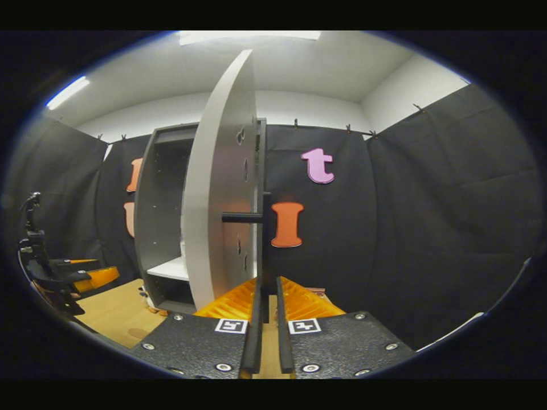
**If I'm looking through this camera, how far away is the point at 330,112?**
approx. 1.862 meters

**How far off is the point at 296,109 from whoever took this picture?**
approx. 1.856 meters

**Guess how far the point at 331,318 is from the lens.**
approx. 0.063 meters

